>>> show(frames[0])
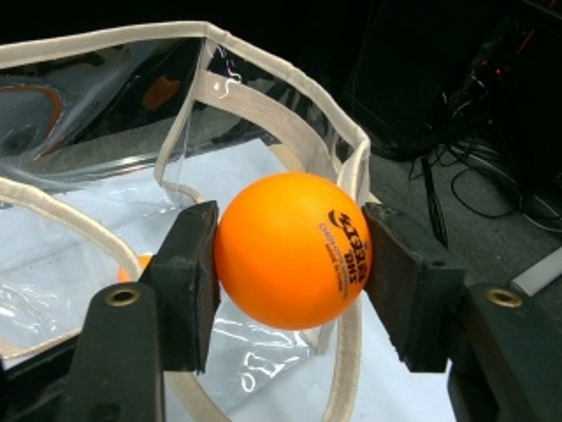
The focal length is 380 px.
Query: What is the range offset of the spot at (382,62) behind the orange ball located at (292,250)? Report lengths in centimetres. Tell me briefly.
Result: 135.8 cm farther.
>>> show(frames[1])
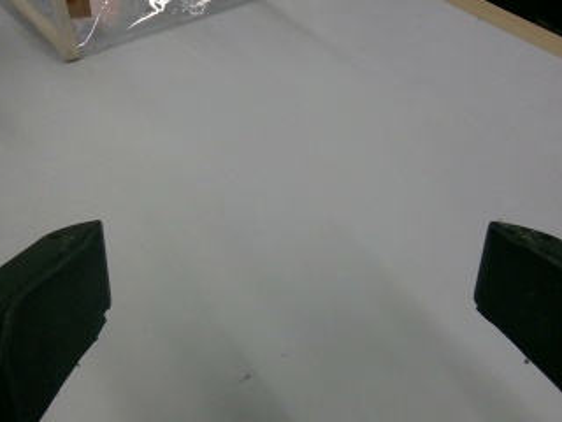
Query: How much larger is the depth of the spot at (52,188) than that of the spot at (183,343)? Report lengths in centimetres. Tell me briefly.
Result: Around 3.8 cm, I think.
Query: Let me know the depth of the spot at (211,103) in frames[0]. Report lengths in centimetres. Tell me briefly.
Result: Estimated at 31.1 cm.
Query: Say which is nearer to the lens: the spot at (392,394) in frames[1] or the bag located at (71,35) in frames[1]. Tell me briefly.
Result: The spot at (392,394) in frames[1] is nearer the lens.
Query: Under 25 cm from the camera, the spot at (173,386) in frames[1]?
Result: Yep.
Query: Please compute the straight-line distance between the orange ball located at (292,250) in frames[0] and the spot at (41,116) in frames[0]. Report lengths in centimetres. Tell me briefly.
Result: The distance is about 23.0 cm.
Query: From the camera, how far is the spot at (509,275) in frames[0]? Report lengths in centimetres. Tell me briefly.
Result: Its depth is about 132.9 cm.
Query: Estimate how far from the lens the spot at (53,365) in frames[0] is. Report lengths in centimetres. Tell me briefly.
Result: It's 6.2 cm away.
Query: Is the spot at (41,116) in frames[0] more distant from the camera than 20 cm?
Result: Yep.
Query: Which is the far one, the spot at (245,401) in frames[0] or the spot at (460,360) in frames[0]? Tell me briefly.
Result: The spot at (245,401) in frames[0] is more distant.
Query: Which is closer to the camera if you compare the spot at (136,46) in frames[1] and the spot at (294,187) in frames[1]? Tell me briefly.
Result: The spot at (294,187) in frames[1] sits closer.
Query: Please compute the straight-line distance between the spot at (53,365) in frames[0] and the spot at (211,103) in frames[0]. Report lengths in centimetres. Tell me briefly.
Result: Roughly 27.5 cm.
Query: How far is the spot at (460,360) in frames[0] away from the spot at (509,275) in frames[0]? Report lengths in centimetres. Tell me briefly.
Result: My estimate is 147.1 cm.
